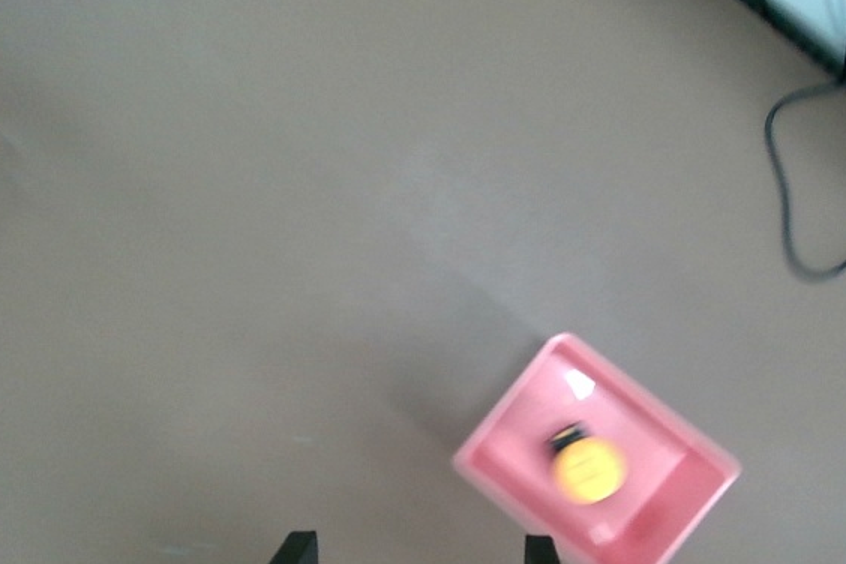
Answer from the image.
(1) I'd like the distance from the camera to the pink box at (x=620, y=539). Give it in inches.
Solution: 16.8 inches
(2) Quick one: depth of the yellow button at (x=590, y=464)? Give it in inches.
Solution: 14.0 inches
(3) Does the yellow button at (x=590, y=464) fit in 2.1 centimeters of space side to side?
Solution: No
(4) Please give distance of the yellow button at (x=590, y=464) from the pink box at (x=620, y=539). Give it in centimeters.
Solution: 10.5 centimeters
